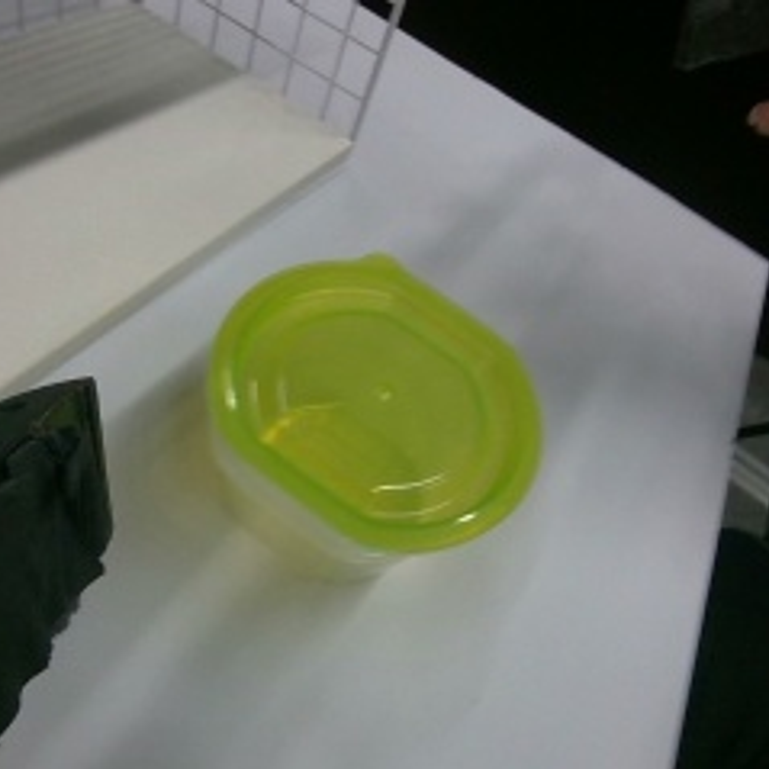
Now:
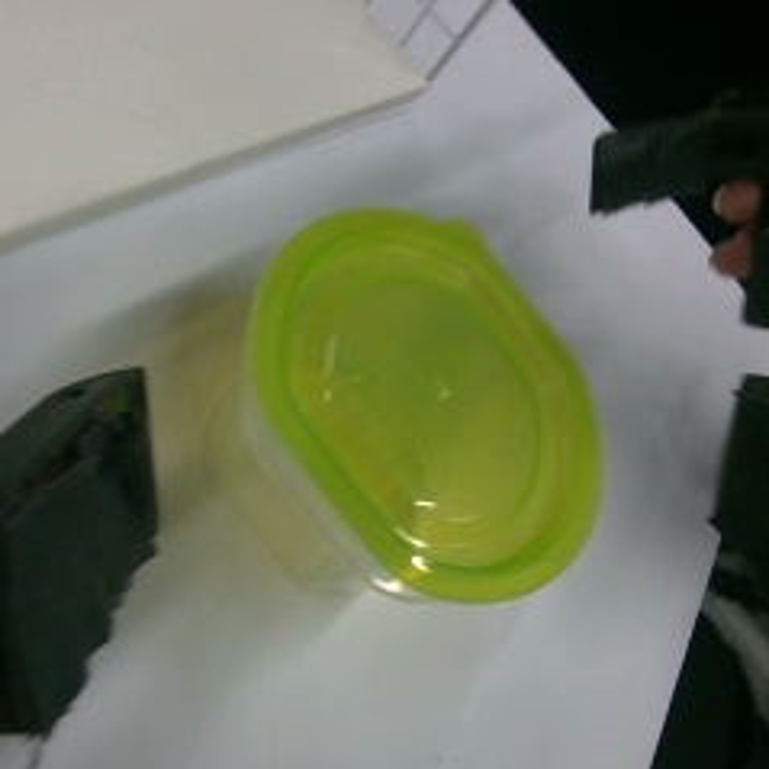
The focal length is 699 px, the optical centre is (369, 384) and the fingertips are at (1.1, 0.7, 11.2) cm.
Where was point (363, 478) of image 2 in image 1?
[327, 480]
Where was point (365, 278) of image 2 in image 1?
[300, 323]
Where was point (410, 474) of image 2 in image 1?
[370, 465]
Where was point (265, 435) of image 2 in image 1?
[243, 471]
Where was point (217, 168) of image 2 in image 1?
[184, 270]
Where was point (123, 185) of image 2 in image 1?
[108, 306]
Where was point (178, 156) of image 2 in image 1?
[148, 269]
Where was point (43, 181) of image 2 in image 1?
[46, 322]
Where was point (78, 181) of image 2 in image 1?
[73, 314]
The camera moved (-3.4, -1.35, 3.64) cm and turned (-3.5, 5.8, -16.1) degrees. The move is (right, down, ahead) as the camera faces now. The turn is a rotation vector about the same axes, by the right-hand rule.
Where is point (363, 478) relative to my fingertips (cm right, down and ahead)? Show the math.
Same point in image 1: (327, 480)
Lens distortion: small
Corrected for the turn = (327, 480) rotated by (3.5, -5.8, 16.1) degrees = (237, 413)
Parallax in x = 237 - 363 = -126 px
Pixels from centre = 237 - 369 = -132 px
Depth = (focal length * move right - pixels from centre * move ahead) / parallax = (699 * (-3.4) - (-132) * 3.64) / (-126) = (-2376.6 - (-480.48)) / (-126) = -1896.12 / (-126) = 15.0 cm
Right of the camera = (x - centre x) * depth / focal length = (363 - 369) * 15.0 / 699 = -0.1 cm
Down from the camera = (y - centre y) * depth / focal length = (478 - 384) * 15.0 / 699 = 2.0 cm
Offset = (right, down, depth) - fingertips = (-0.1, 2.0, 15.0) - (1.1, 0.7, 11.2) = (-1.2, 1.3, 3.8) cm
Would the fingertips close on that exact spot? no
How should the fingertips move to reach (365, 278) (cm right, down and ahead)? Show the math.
Same point in image 1: (300, 323)
Lens distortion: small
Corrected for the turn = (300, 323) rotated by (3.5, -5.8, 16.1) degrees = (254, 252)
Parallax in x = 254 - 365 = -111 px
Pixels from centre = 254 - 369 = -115 px
Depth = (focal length * move right - pixels from centre * move ahead) / parallax = (699 * (-3.4) - (-115) * 3.64) / (-111) = (-2376.6 - (-418.6)) / (-111) = -1958 / (-111) = 17.6 cm
Right of the camera = (x - centre x) * depth / focal length = (365 - 369) * 17.6 / 699 = -0.1 cm
Down from the camera = (y - centre y) * depth / focal length = (278 - 384) * 17.6 / 699 = -2.7 cm
Offset = (right, down, depth) - fingertips = (-0.1, -2.7, 17.6) - (1.1, 0.7, 11.2) = (-1.2, -3.4, 6.4) cm
Would the fingertips close on that exact spot? no
